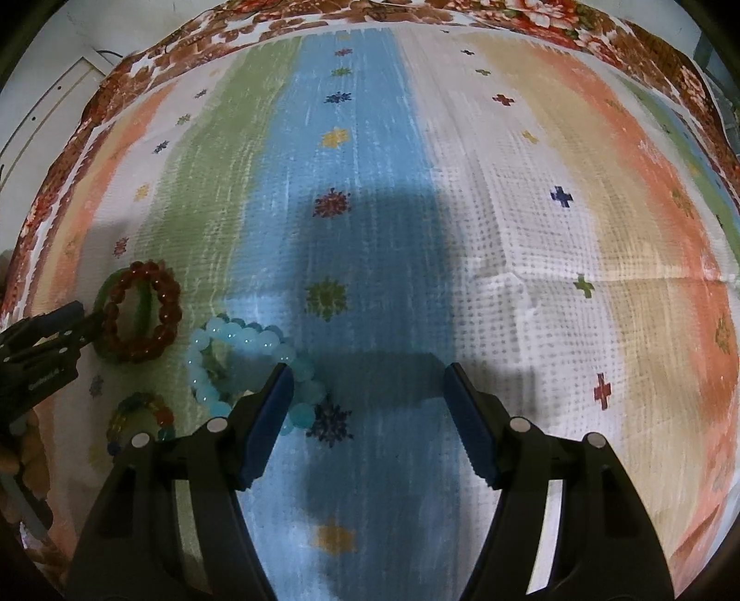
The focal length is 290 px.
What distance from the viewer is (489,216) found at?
0.141m

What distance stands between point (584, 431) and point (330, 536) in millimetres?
132

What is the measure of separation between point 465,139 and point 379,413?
0.176m

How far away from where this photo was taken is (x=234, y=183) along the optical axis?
0.173 metres

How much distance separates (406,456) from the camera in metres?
0.108

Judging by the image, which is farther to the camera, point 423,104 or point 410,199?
point 423,104

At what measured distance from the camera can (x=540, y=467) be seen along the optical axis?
0.177ft

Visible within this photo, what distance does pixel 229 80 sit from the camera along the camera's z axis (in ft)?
0.800

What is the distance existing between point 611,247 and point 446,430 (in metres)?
0.152

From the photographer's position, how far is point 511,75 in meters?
0.199

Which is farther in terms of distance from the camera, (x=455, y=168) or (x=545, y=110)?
(x=545, y=110)

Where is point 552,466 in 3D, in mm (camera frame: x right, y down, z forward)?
(53, 49, 59)

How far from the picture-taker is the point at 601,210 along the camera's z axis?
138 mm

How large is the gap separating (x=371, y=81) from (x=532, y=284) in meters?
0.219

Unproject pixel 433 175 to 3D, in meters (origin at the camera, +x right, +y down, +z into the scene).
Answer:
(0.038, -0.073, 0.154)

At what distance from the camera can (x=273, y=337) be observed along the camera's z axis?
0.133m

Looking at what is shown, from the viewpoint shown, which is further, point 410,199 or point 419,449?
point 410,199
